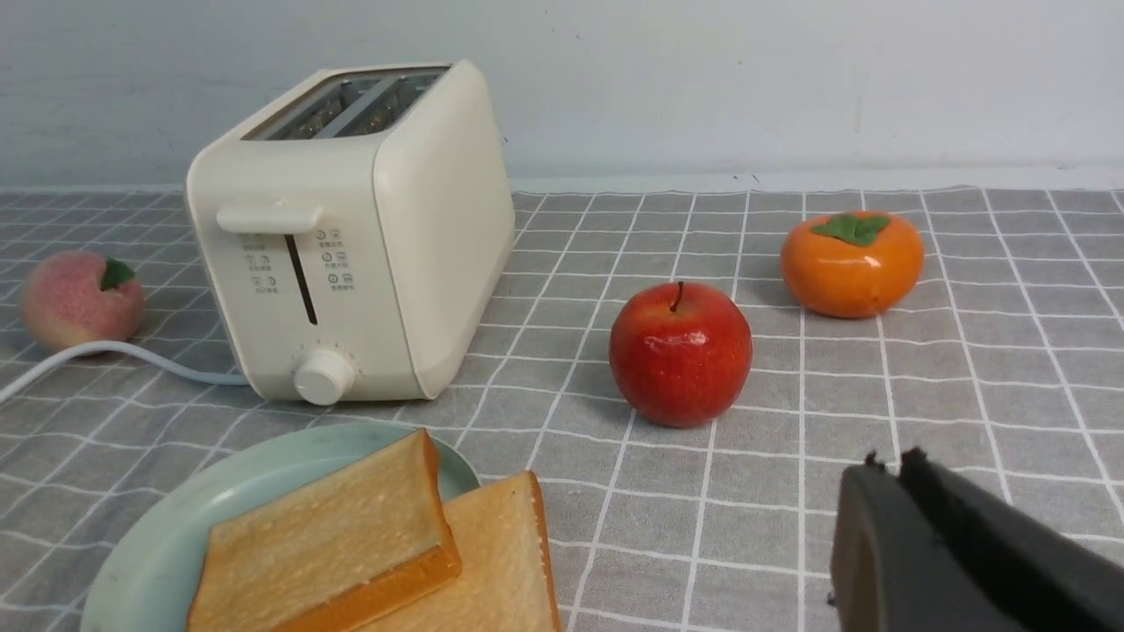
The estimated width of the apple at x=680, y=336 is 8 cm.
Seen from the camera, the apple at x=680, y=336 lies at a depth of 42 cm.
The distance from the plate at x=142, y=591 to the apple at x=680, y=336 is 29 cm.
